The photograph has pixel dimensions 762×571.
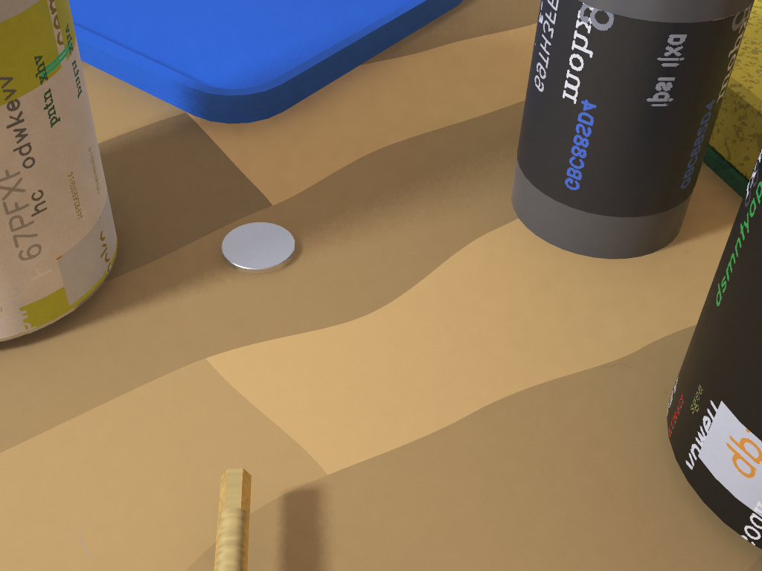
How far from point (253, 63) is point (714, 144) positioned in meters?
0.159

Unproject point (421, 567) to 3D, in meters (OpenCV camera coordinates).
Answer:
(0.008, 0.057, 0.189)

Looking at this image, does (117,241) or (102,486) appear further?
(117,241)

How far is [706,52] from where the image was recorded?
0.729 feet

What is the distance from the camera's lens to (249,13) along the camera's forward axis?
1.185 feet

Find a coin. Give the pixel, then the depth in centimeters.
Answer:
[258, 247], 25.8 centimeters

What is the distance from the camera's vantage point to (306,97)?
32.2 cm

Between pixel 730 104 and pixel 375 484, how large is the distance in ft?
0.539

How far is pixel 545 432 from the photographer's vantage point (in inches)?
8.50

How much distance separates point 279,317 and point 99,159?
2.37 inches

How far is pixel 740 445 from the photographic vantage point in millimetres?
180

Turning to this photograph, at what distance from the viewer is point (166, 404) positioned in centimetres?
21.8

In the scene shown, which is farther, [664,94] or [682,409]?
[664,94]

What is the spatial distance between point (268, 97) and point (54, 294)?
4.34 inches

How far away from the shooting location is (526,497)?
202 mm

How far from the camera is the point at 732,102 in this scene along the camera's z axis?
28.0 centimetres

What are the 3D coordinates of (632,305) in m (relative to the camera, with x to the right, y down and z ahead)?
(0.067, 0.005, 0.249)

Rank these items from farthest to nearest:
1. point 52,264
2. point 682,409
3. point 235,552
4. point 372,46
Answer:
point 372,46 > point 52,264 > point 682,409 > point 235,552
